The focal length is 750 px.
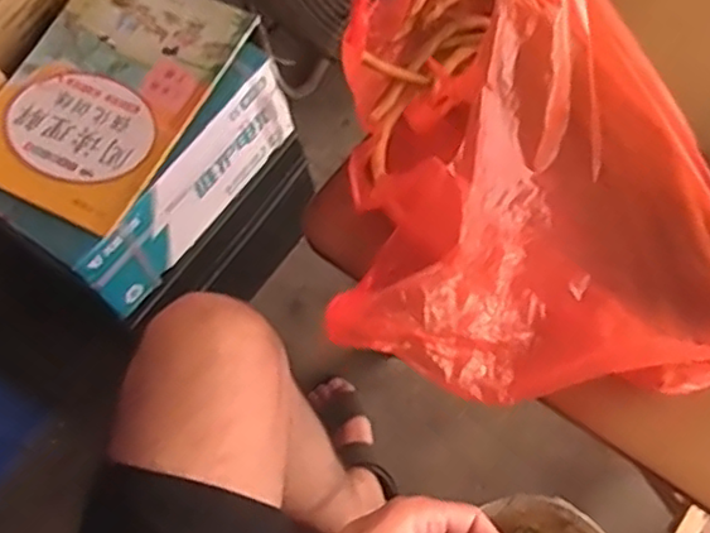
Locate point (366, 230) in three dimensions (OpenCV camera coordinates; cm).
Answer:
(1.1, -2.7, 59.7)

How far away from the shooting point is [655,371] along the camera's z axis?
1.508ft

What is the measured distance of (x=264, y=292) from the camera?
1085 millimetres

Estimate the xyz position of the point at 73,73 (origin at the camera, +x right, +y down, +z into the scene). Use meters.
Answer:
(-0.304, -0.208, 0.855)

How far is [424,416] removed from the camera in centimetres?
100.7

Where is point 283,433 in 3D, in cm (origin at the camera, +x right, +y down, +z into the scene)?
(-5.3, 12.7, 56.4)

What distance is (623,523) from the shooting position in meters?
0.920

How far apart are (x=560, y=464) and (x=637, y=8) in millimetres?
550

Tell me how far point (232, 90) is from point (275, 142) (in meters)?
0.119

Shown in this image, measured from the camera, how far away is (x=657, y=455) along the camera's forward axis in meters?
0.505

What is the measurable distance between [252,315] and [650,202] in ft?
0.975

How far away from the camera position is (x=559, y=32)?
1.624ft

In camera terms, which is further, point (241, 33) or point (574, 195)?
point (241, 33)

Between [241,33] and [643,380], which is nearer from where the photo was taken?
[643,380]

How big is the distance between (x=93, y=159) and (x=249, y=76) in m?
0.187

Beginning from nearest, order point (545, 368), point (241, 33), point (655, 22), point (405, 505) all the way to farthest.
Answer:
point (405, 505)
point (545, 368)
point (655, 22)
point (241, 33)

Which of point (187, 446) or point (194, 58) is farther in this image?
point (194, 58)

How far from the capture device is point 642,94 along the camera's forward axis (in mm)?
515

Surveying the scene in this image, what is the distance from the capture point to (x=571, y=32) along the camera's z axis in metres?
0.513

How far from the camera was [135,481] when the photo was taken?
534mm

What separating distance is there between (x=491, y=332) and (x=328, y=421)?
0.536 metres

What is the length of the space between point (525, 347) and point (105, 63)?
1.968ft

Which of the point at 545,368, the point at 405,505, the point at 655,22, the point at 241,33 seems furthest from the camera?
the point at 241,33
